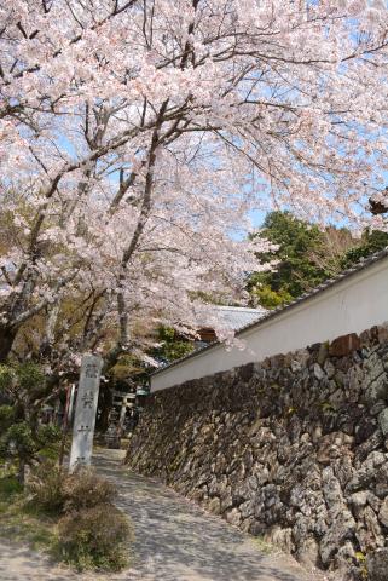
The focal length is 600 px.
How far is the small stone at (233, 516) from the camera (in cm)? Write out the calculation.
Edges: (235, 507), (235, 525)
Physical span ≈ 26.6 cm
Apparent span = 525 − 507 = 18 px
Distance from the camera = focal length × physical span ÷ apparent span = 600 × 26.6 ÷ 18 = 886.7 cm
